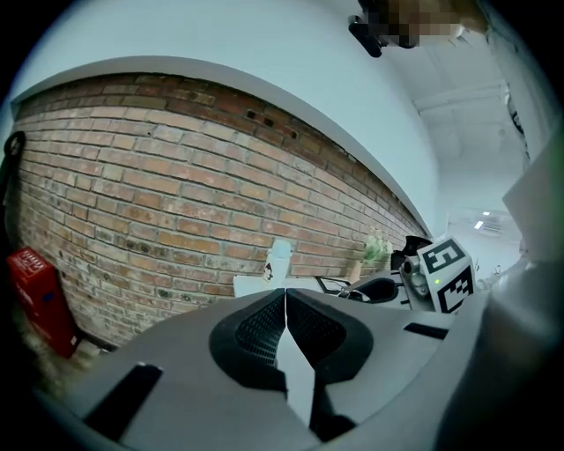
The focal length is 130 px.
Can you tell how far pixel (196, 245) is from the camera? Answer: Somewhere near 41.6 cm.
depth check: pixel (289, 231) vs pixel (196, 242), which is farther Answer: Pixel (289, 231), by depth.
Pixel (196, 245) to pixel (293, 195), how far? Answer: 41.7 cm
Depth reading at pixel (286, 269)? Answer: Maybe 46.7 cm.
